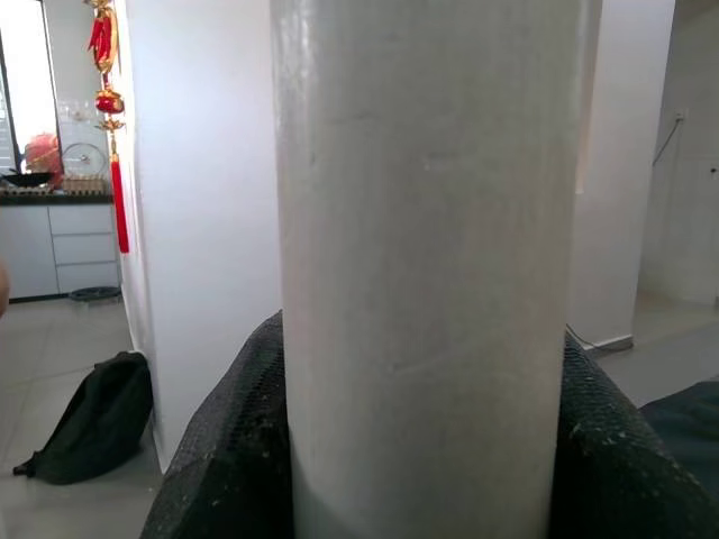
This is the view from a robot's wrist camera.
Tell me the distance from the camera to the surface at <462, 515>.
54mm

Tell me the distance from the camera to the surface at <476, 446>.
53mm

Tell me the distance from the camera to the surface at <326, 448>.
55mm

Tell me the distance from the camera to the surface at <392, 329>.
52mm

